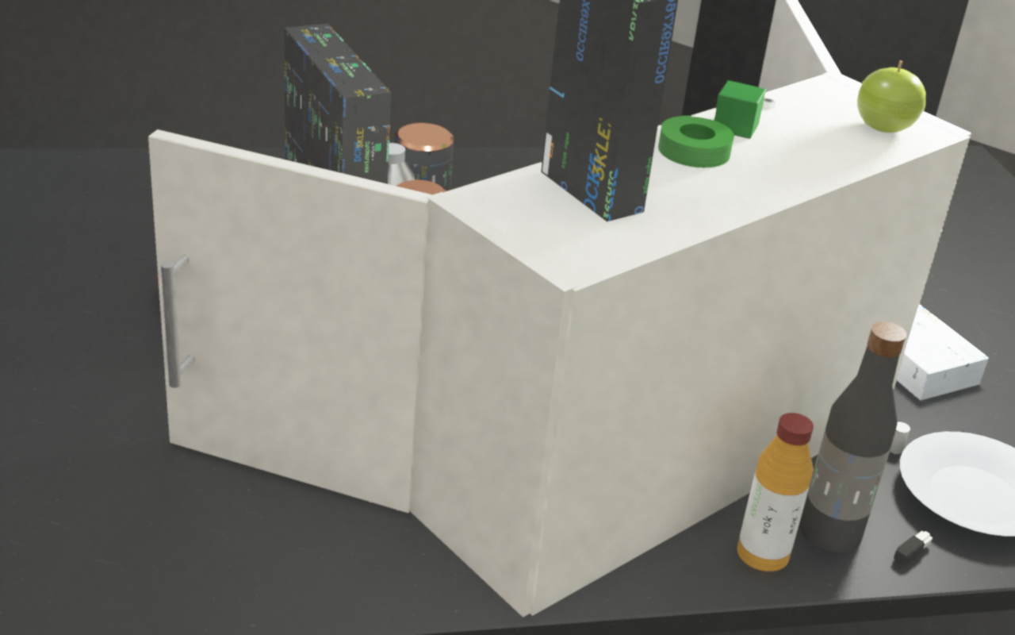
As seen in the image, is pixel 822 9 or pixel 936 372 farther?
pixel 822 9

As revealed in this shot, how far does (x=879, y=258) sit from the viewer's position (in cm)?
125.6

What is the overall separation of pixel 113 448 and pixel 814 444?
69.8cm

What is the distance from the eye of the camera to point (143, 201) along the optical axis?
169.3cm

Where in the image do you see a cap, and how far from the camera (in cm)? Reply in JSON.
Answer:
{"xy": [900, 438], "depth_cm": 137.5}

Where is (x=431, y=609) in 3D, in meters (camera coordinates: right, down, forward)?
(-0.065, 0.251, 1.148)

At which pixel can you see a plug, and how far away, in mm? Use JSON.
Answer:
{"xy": [912, 548], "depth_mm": 1244}

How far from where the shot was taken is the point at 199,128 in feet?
10.77

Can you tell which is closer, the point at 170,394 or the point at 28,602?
the point at 28,602

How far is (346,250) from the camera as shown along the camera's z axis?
43.81 inches

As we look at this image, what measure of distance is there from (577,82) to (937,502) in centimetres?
58.8

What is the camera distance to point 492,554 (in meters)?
1.16

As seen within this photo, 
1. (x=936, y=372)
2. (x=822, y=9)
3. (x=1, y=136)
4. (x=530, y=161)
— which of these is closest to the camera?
(x=936, y=372)

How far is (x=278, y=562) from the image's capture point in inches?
46.45

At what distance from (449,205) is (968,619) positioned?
55.18 inches

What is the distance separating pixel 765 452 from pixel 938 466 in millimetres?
285

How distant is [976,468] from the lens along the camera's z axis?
1.37 meters

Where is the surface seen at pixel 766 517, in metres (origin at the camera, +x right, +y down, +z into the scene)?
(0.232, 0.179, 1.191)

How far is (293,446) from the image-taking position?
1248 mm
